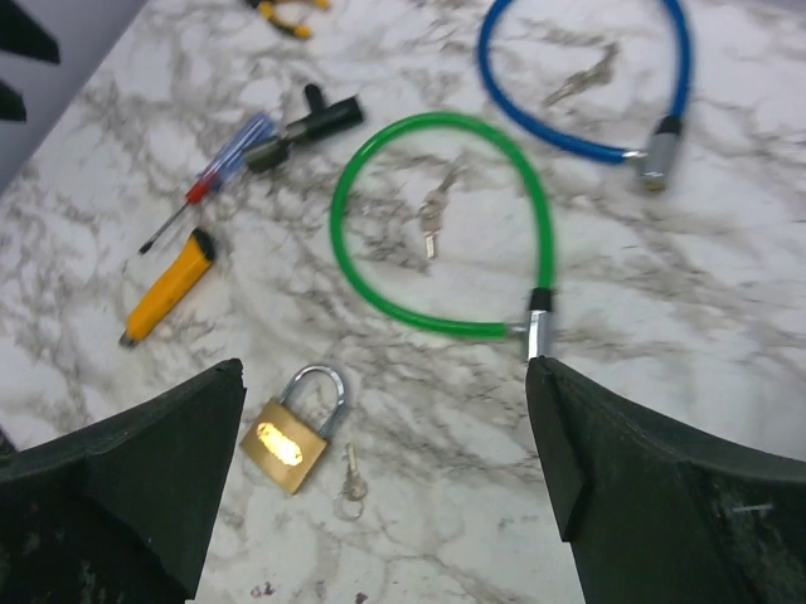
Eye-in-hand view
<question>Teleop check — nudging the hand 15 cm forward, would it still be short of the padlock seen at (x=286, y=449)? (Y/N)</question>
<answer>N</answer>
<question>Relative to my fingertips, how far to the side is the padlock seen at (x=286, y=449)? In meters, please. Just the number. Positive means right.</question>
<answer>-0.091</answer>
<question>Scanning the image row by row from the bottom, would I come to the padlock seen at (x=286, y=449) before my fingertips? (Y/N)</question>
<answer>Y</answer>
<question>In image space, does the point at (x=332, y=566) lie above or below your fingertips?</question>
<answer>below</answer>
